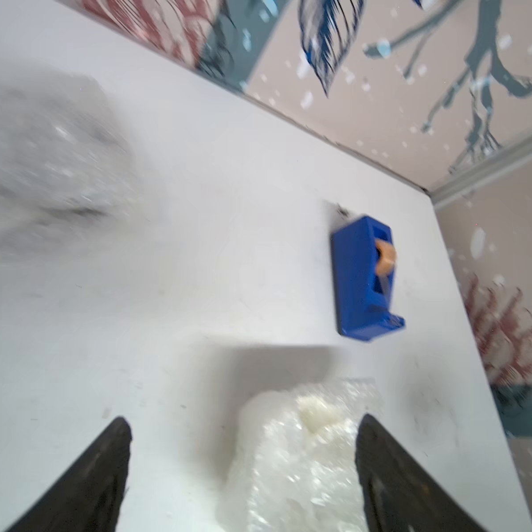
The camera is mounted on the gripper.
Prompt: the bubble wrap at (x=8, y=161) relative to the jaws, all three axes please
[centimetres] Return JSON. Count right and up and forward as positive.
Response: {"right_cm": -20.6, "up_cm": 4.3, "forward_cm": 21.0}

